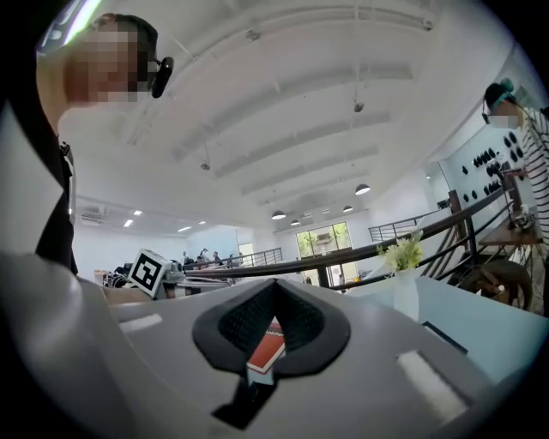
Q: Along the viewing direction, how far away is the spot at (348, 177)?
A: Around 194.5in.
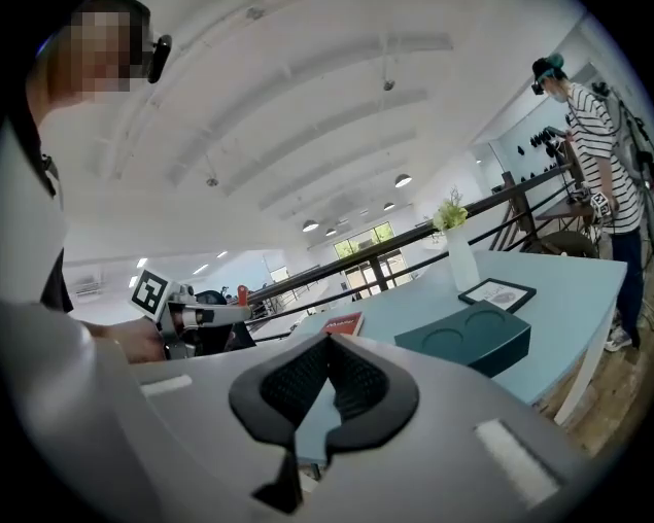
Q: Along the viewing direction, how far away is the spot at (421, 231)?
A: Around 35.0in.
